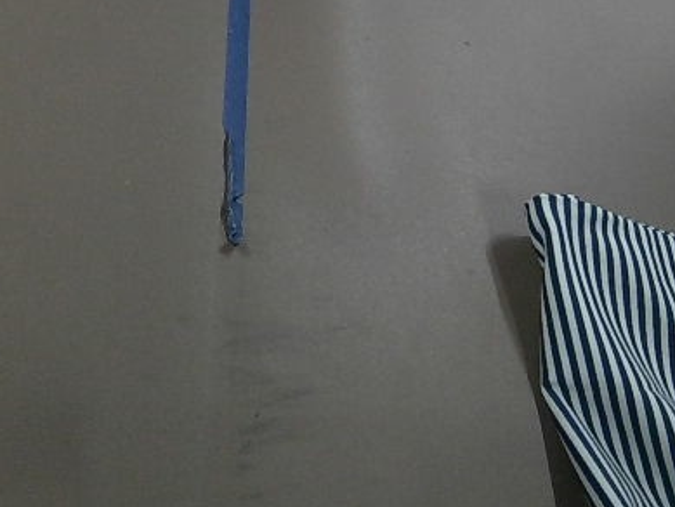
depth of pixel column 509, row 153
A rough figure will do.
15 in
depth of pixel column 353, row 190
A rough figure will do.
14 in
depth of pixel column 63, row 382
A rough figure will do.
11 in
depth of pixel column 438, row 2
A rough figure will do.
17 in
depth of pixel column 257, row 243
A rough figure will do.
13 in
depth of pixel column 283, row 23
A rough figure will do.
15 in
